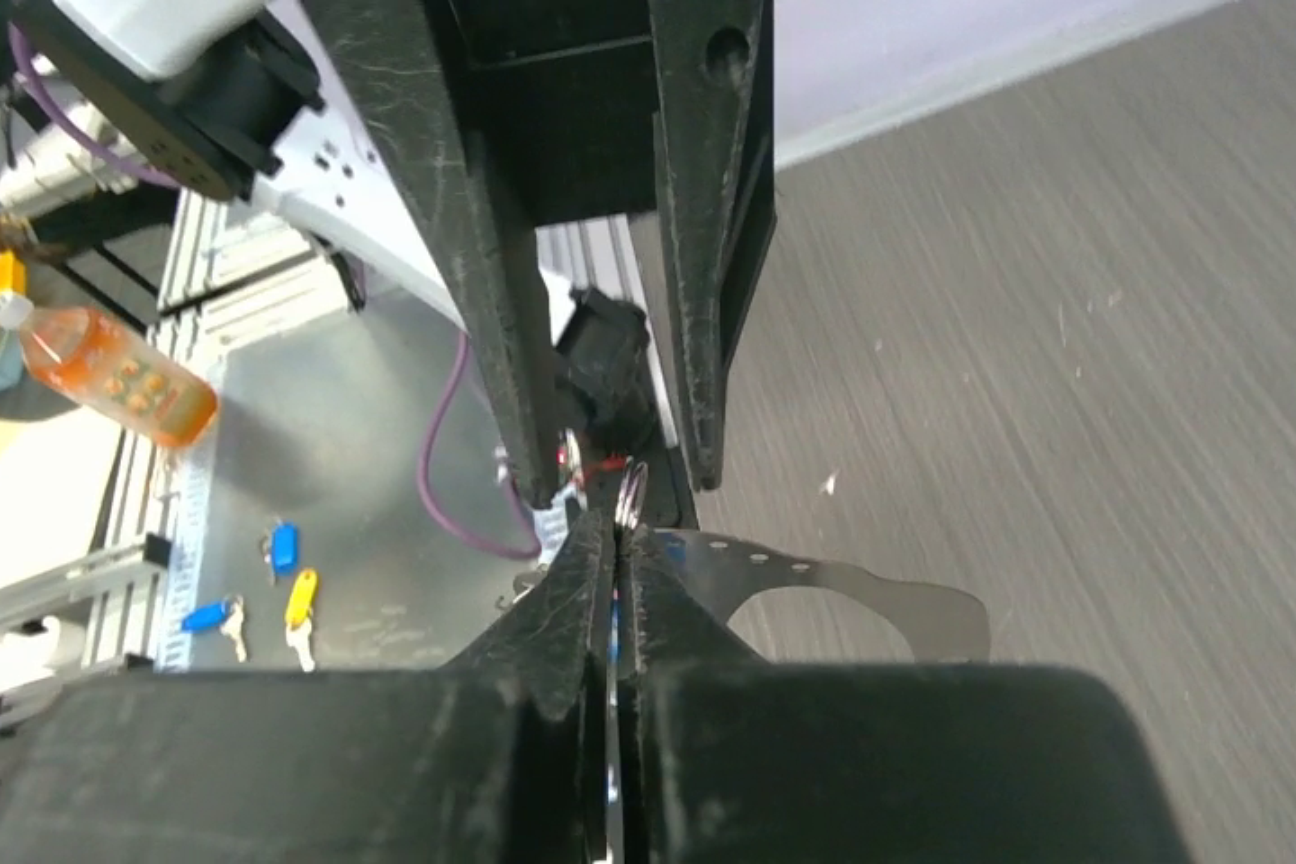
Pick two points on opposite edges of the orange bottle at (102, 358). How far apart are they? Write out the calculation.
Real span ≈ 7.7 cm
Opposite edges: (80, 401), (120, 325)
Span in pixels = √((120 − 80)² + (401 − 325)²) = 86 px
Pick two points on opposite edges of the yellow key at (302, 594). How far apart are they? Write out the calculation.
Real span ≈ 4.9 cm
Opposite edges: (294, 628), (308, 570)
Span in pixels = √((308 − 294)² + (628 − 570)²) = 60 px
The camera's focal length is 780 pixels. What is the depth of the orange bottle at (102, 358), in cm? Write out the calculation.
Depth = focal length × real span ÷ span in pixels = 780 × 7.7 ÷ 86 = 69.8 cm
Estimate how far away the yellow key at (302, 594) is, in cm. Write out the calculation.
Depth = focal length × real span ÷ span in pixels = 780 × 4.9 ÷ 60 = 63.7 cm
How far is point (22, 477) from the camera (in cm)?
140.1
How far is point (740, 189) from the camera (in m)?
0.160
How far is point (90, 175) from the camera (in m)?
1.113
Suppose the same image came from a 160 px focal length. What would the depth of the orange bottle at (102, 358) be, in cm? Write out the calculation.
Depth = focal length × real span ÷ span in pixels = 160 × 7.7 ÷ 86 = 14.3 cm
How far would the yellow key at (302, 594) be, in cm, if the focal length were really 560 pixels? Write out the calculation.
Depth = focal length × real span ÷ span in pixels = 560 × 4.9 ÷ 60 = 45.7 cm
